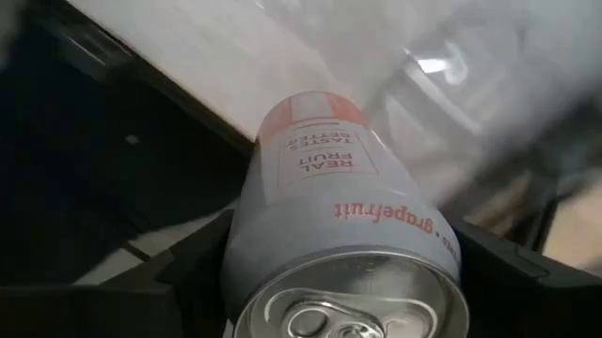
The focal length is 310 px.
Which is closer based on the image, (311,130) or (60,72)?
(311,130)

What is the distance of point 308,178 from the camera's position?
0.083 metres

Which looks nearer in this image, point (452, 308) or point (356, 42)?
point (452, 308)

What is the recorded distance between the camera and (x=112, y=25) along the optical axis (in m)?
0.355

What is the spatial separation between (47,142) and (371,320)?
22.13 inches

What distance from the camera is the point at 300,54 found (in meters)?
0.334

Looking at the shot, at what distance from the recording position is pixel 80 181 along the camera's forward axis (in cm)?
48.6

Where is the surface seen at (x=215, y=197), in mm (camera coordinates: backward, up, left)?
(-450, -40, 131)

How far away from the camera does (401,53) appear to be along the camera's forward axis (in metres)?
0.316

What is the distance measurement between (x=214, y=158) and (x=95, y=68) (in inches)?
6.55

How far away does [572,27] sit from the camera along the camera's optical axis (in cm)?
28.0

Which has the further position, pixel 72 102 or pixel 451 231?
pixel 72 102

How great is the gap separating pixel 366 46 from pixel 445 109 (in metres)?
0.110

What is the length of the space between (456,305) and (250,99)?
33.2 cm

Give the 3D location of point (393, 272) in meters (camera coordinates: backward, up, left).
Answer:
(-0.074, -0.025, -0.021)

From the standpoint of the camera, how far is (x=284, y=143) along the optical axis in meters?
0.106

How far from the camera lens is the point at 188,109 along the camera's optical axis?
389 mm

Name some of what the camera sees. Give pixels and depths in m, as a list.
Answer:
- grapefruit can (343, 245): 0.067 m
